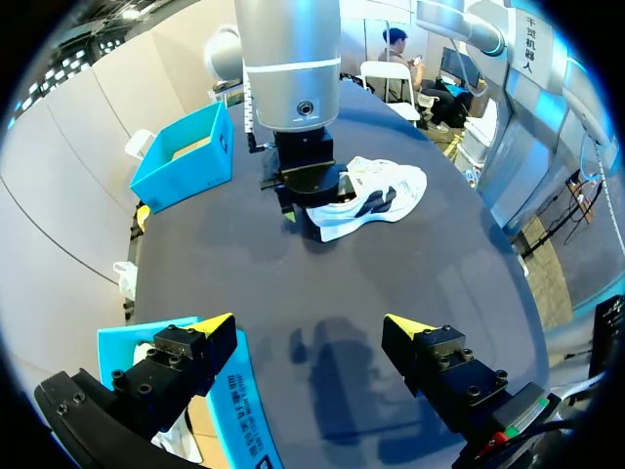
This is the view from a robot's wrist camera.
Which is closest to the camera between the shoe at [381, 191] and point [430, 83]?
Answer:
the shoe at [381, 191]
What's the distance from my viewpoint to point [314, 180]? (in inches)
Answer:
9.3 in
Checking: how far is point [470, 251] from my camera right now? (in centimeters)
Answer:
35.0 cm
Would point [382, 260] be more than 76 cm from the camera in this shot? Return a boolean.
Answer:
false
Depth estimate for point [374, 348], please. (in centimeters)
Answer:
29.7 cm
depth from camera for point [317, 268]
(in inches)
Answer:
15.0 in
